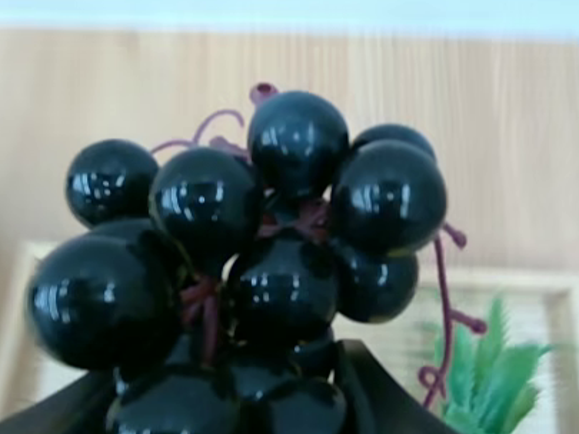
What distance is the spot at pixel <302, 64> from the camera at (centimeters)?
Around 38.2 centimeters
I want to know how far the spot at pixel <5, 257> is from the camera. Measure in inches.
Around 13.3 inches
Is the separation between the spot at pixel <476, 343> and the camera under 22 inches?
Yes
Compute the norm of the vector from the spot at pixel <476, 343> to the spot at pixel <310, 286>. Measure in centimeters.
Around 21.3 centimeters
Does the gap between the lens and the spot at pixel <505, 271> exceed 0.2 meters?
Yes
